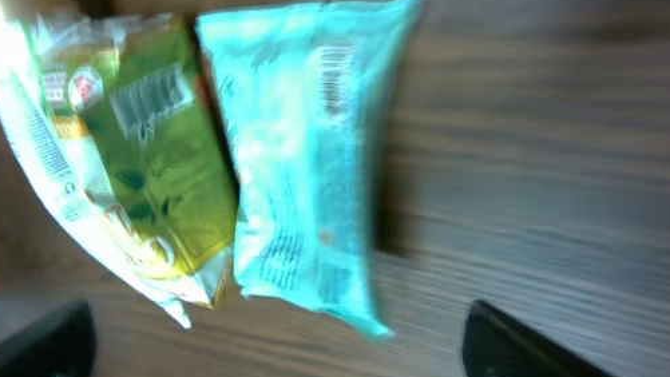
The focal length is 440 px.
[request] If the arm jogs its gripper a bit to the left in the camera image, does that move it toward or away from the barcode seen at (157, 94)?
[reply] Toward
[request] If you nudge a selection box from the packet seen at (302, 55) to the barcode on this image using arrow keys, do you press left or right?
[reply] Left
